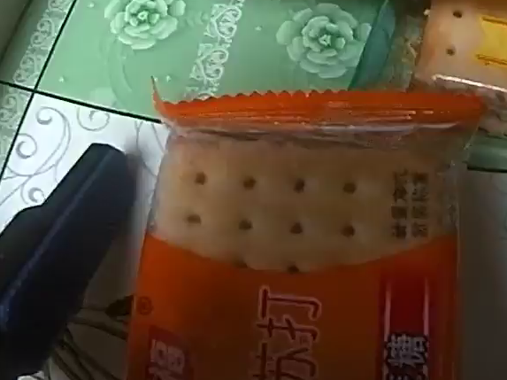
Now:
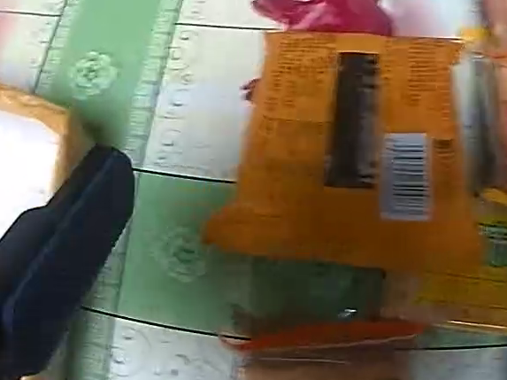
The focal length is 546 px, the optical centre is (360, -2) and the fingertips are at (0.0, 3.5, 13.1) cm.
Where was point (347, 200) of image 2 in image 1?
out of view
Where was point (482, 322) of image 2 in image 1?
out of view
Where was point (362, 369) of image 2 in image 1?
[366, 157]
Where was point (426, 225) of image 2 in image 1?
out of view
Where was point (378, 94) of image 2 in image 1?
out of view
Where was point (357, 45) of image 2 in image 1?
out of view
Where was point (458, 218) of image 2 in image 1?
out of view
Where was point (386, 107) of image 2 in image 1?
out of view
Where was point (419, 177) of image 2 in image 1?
out of view
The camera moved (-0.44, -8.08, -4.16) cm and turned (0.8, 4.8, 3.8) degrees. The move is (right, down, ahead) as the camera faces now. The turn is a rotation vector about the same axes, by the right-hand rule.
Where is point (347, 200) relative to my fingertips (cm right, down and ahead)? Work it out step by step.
In image 1: out of view, so can't triangulate
Estimated depth ~ 14.9 cm
Right of the camera ~ -0.4 cm
Down from the camera ~ 5.8 cm
Offset = (right, down, depth) - fingertips = (-0.4, 5.8, 14.9) - (0.0, 3.5, 13.1) = (-0.4, 2.3, 1.8) cm
Between the fingers? no
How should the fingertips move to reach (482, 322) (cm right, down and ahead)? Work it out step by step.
In image 1: out of view, so can't triangulate
Estimated depth ~ 14.4 cm
Right of the camera ~ 3.8 cm
Down from the camera ~ 10.0 cm
Offset = (right, down, depth) - fingertips = (3.8, 10.0, 14.4) - (0.0, 3.5, 13.1) = (3.8, 6.5, 1.3) cm
Between the fingers? no
